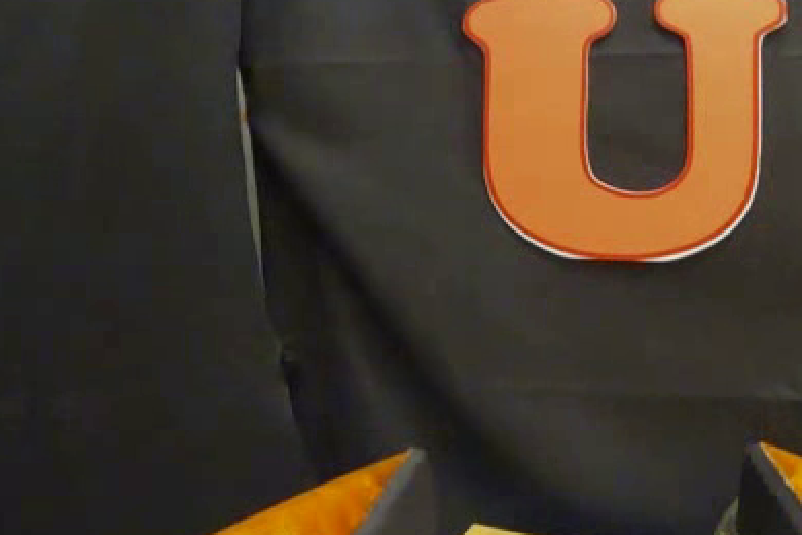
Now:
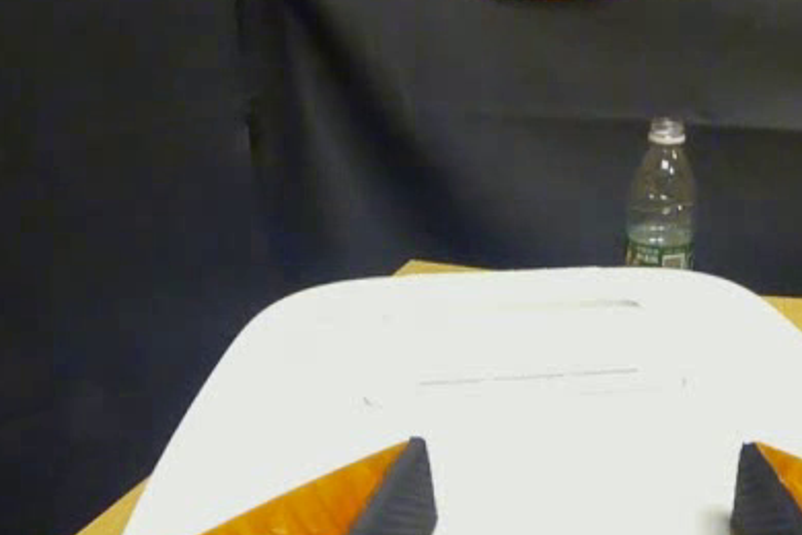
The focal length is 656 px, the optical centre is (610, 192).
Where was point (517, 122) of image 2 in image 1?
[587, 397]
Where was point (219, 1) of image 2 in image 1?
[235, 242]
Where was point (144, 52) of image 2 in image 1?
[157, 309]
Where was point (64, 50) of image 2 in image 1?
[65, 313]
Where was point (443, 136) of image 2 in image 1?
[503, 408]
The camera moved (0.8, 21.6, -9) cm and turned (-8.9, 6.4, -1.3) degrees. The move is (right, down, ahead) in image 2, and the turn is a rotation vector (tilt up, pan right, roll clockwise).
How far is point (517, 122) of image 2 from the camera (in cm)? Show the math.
Same point in image 1: (587, 397)
Lens distortion: too large to triangulate
Depth by eye ≈ 71.9 cm
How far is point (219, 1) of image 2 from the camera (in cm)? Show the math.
Same point in image 1: (235, 242)
Lens distortion: too large to triangulate
Depth by eye ≈ 64.9 cm
